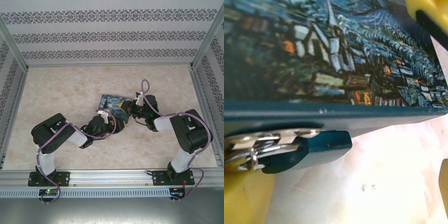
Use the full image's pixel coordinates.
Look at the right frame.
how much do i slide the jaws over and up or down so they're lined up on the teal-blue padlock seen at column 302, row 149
Left by 16 mm; up by 23 mm
